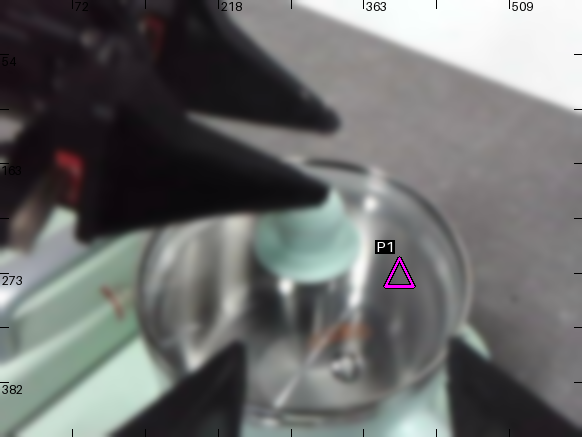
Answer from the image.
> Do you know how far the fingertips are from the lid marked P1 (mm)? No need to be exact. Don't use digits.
one hundred ninety-four millimetres
